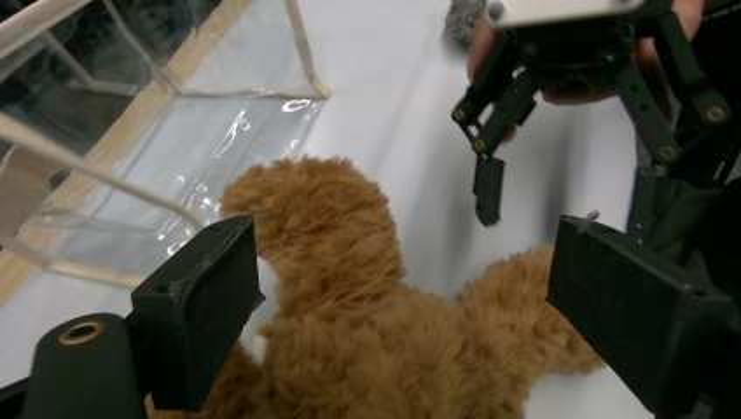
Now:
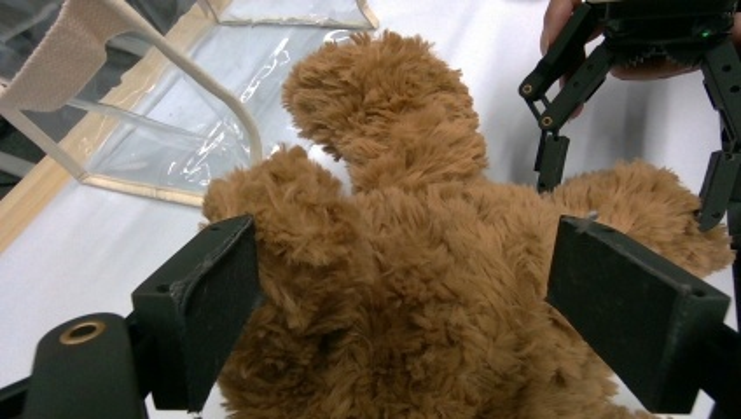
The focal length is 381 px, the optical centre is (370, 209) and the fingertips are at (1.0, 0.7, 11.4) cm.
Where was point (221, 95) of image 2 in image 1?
[161, 203]
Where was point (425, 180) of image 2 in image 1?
[337, 308]
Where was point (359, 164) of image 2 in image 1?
[284, 285]
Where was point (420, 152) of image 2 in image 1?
[333, 280]
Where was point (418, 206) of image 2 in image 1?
[324, 344]
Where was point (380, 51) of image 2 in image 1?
[298, 179]
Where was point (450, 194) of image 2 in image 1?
[356, 324]
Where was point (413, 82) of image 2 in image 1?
[329, 206]
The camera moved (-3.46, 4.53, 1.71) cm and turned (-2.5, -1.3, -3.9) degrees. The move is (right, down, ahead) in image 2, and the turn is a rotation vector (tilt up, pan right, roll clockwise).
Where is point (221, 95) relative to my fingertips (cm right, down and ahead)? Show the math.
Same point in image 1: (161, 203)
Lens distortion: small
Without the rotation = (161, 203) rotated by (2.5, 1.3, 3.9) degrees = (173, 173)
Parallax in y = 173 - 95 = 78 px
Pixels from centre = 173 - 209 = -36 px
Depth = (focal length * move down - pixels from centre * move ahead) / parallax = (381 * 4.53 - (-36) * 1.71) / 78 = (1725.93 - (-61.56)) / 78 = 1787.49 / 78 = 22.9 cm
Right of the camera ≈ -9.1 cm
Down from the camera ≈ -7.0 cm
From the fingertips = (right, down, depth) - fingertips = (-9.1, -7.0, 22.9) - (1.0, 0.7, 11.4) = (-10.1, -7.7, 11.5) cm
Would the fingertips close on that exact spot? no
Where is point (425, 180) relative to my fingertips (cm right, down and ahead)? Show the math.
Same point in image 1: (337, 308)
Lens distortion: small
Without the rotation = (337, 308) rotated by (2.5, 1.3, 3.9) degrees = (340, 288)
Parallax in y = 288 - 180 = 108 px
Pixels from centre = 288 - 209 = 79 px
Depth = (focal length * move down - pixels from centre * move ahead) / parallax = (381 * 4.53 - 79 * 1.71) / 108 = (1725.93 - 135.09) / 108 = 1590.84 / 108 = 14.7 cm
Right of the camera = (x - centre x) * depth / focal length = (425 - 370) * 14.7 / 381 = 2.1 cm
Down from the camera = (y - centre y) * depth / focal length = (180 - 209) * 14.7 / 381 = -1.1 cm
From the fingertips = (right, down, depth) - fingertips = (2.1, -1.1, 14.7) - (1.0, 0.7, 11.4) = (1.1, -1.8, 3.3) cm
Would the fingertips close on that exact spot? no
